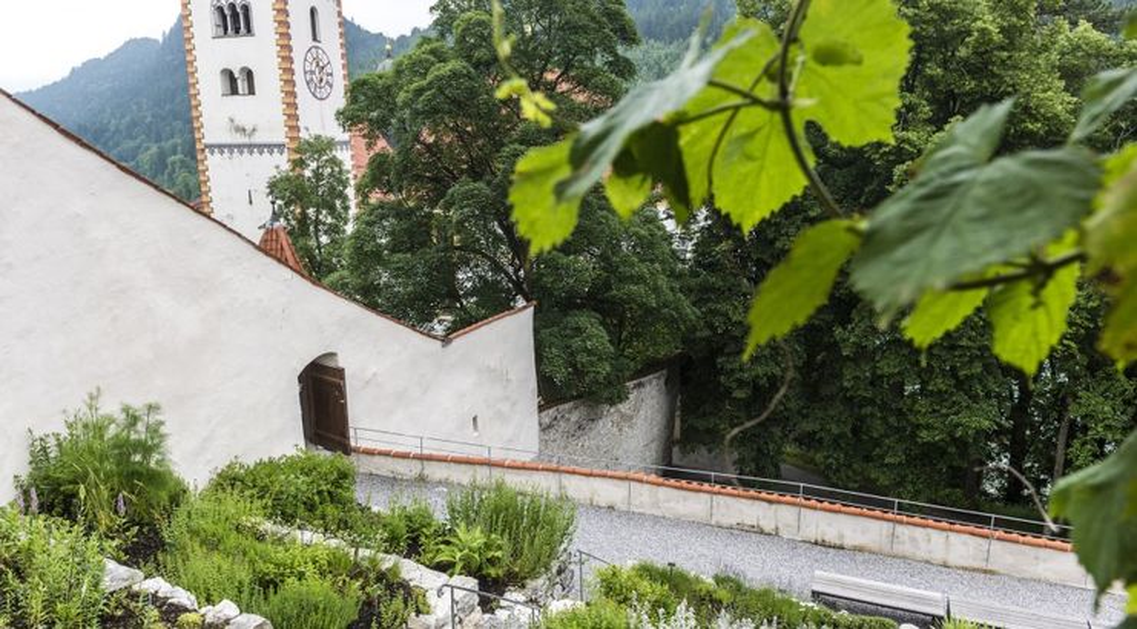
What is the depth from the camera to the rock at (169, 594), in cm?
436.7
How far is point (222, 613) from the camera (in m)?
4.18
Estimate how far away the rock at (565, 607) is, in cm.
514.8
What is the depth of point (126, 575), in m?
4.44
